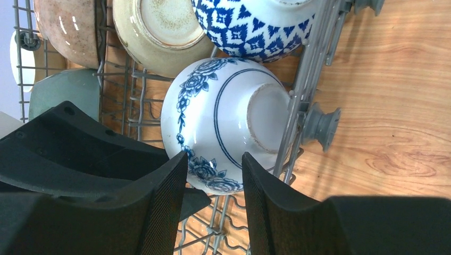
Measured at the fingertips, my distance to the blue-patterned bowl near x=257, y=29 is 90 millimeters.
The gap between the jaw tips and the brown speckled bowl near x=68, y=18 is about 238 millimeters.
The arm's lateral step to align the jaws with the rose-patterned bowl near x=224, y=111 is 7 millimeters to the right.
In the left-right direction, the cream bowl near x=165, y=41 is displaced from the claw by 41 millimeters to the left.
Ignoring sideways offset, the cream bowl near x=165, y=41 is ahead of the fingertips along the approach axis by 88 millimeters.
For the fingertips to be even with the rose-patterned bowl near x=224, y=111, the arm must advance 19 millimeters.
